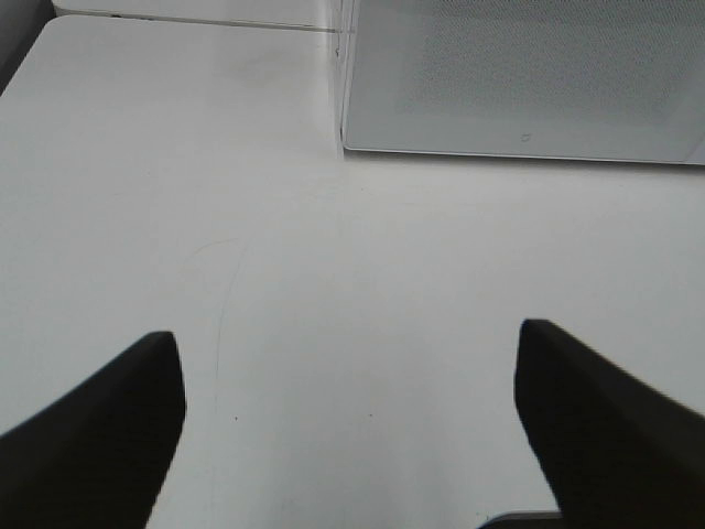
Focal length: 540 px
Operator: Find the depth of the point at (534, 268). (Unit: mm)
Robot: 463
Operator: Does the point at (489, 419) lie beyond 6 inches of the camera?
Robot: yes
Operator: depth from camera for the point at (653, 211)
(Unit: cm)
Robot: 52.3
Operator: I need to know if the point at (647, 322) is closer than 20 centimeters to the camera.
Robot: no
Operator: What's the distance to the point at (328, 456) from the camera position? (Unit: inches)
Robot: 13.6
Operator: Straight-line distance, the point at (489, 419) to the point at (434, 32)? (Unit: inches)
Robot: 11.5
